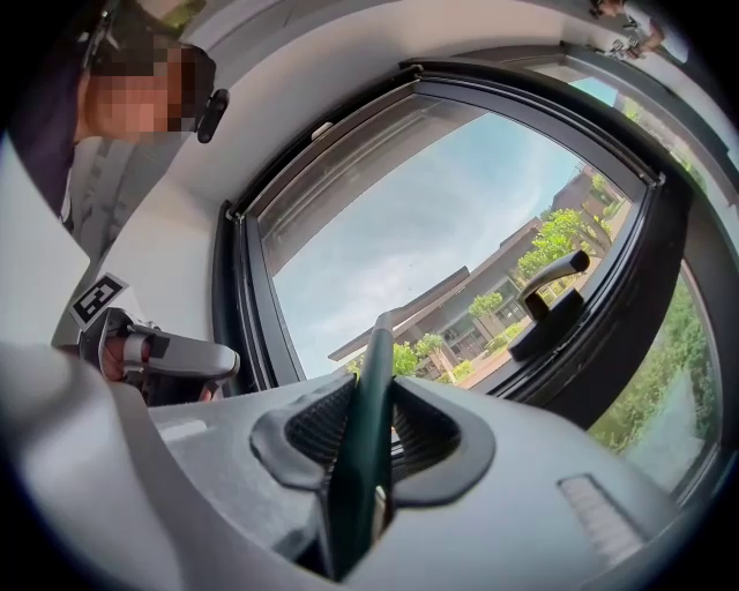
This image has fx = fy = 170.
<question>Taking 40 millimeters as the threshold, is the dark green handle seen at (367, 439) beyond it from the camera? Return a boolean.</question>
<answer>true</answer>
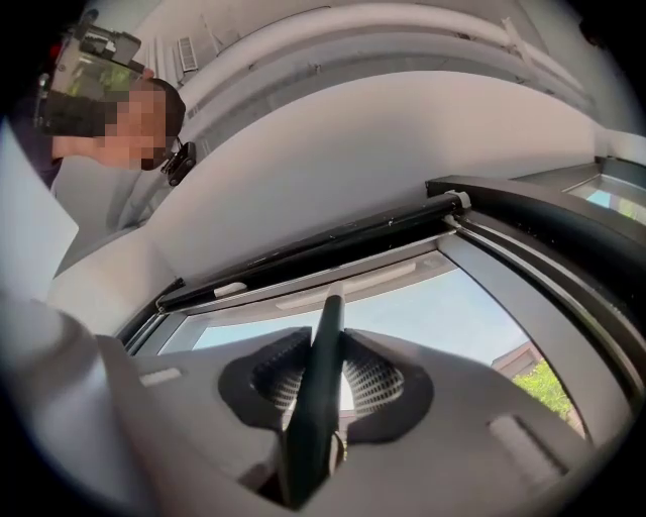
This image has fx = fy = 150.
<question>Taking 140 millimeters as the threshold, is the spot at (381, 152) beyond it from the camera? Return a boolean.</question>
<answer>true</answer>
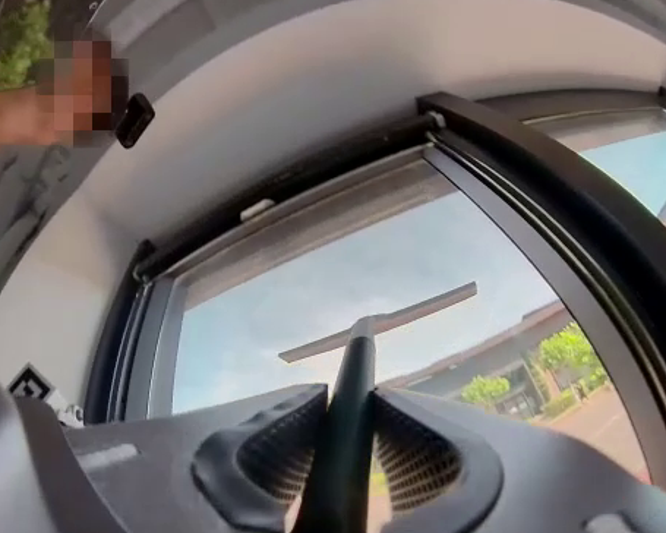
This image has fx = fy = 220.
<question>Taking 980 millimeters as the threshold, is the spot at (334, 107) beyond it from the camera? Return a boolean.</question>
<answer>false</answer>
